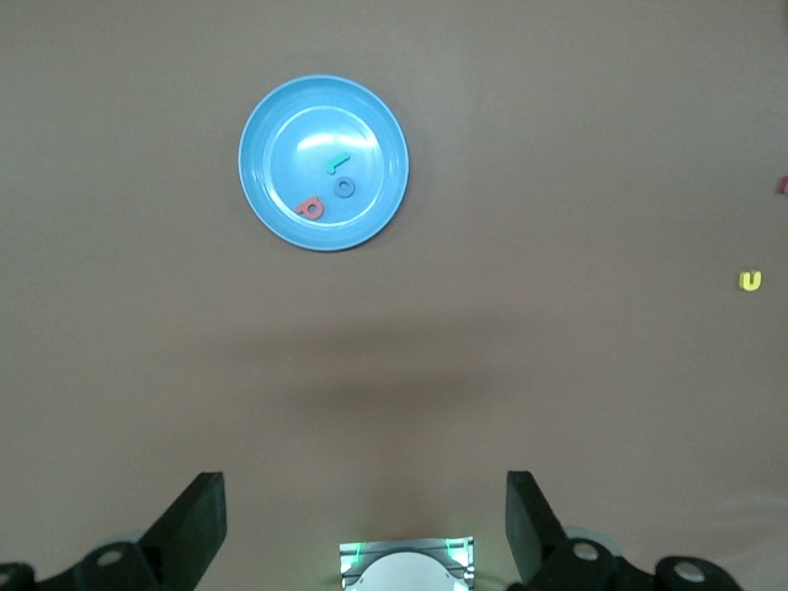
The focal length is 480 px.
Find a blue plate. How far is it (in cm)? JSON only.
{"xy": [324, 150], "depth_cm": 57.0}
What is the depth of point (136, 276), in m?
0.598
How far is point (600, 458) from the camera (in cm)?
67.3
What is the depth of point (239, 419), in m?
0.643
